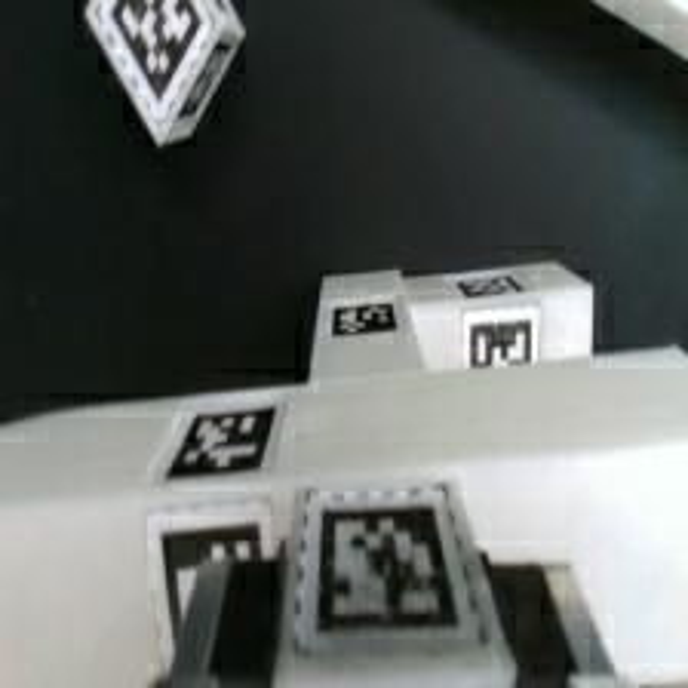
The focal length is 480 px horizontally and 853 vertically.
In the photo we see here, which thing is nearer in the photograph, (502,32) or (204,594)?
(204,594)

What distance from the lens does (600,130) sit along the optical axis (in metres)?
0.18

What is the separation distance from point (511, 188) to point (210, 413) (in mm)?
124

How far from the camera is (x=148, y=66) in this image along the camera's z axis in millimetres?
150

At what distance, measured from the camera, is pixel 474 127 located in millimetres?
181

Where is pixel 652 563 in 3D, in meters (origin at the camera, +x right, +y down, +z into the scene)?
(0.060, 0.025, 0.096)

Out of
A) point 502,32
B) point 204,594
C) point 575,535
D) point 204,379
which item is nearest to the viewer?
point 204,594

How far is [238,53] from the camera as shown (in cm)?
17.7

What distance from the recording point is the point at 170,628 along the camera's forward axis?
0.10 metres

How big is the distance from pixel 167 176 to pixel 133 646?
110 mm

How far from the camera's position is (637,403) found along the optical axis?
0.337 feet

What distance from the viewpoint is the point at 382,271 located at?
0.620ft

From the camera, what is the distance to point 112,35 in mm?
149

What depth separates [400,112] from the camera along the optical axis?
18.0 centimetres

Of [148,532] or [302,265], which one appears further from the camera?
[302,265]

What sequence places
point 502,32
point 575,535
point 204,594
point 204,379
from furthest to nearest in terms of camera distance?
point 204,379
point 502,32
point 575,535
point 204,594

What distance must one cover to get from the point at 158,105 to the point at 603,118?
156 mm

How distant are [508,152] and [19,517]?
6.41 inches

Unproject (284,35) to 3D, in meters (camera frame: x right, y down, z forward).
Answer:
(-0.023, -0.062, 0.176)

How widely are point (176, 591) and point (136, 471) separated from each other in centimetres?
1.7

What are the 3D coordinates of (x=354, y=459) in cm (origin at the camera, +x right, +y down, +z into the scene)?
(0.1, 1.3, 9.6)

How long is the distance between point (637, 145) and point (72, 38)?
209mm

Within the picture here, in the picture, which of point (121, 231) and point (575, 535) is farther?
point (121, 231)
